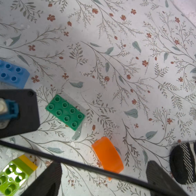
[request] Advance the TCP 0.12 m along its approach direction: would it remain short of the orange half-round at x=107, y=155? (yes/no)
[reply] no
